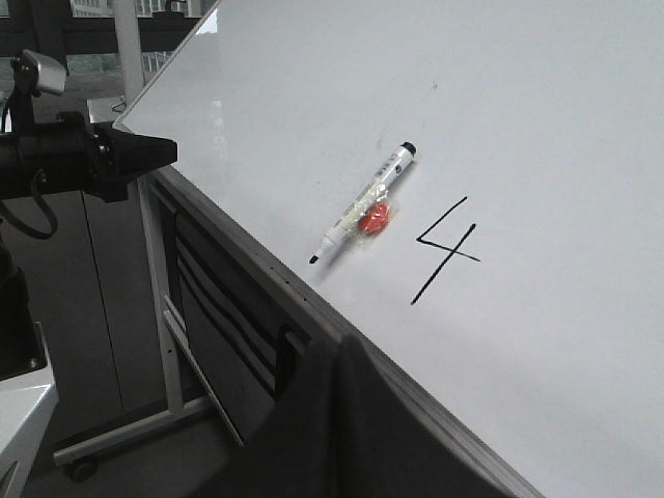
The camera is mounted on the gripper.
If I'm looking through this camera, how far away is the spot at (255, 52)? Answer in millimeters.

739 mm.

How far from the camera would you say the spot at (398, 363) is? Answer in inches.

Maybe 13.6 in.

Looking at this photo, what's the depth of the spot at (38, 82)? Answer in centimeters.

Maybe 40.5 cm.

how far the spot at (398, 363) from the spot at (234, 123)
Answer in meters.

Roughly 0.440 m.

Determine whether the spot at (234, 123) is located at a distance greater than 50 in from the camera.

no

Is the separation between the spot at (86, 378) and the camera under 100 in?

yes

